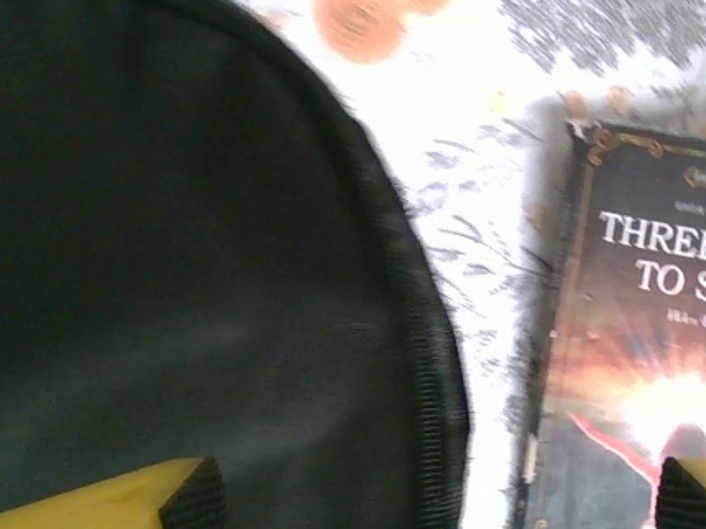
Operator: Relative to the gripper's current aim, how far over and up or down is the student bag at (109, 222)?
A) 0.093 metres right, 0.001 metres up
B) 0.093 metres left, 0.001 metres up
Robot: B)
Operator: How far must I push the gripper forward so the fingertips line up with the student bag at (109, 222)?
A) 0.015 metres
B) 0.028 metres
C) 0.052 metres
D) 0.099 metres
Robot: D)
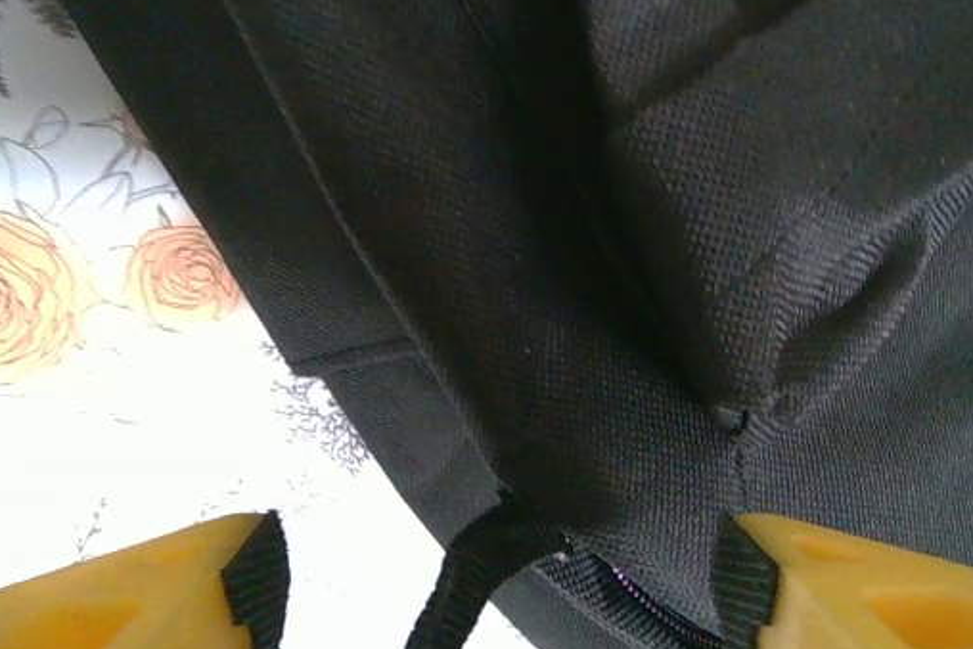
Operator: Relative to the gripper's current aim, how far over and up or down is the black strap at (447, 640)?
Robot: 0.007 metres left, 0.008 metres down
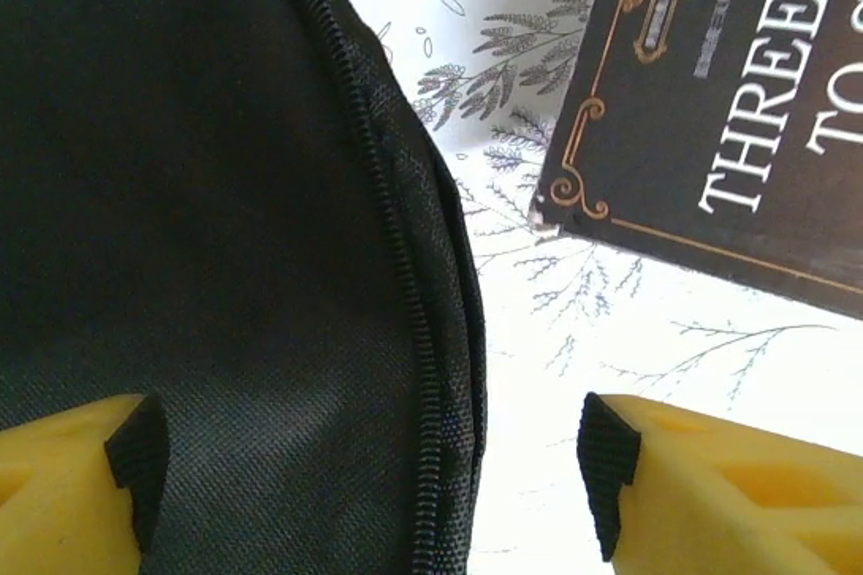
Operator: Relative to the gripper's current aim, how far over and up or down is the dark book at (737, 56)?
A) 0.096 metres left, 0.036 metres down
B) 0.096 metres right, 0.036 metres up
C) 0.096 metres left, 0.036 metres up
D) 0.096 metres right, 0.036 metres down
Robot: B)
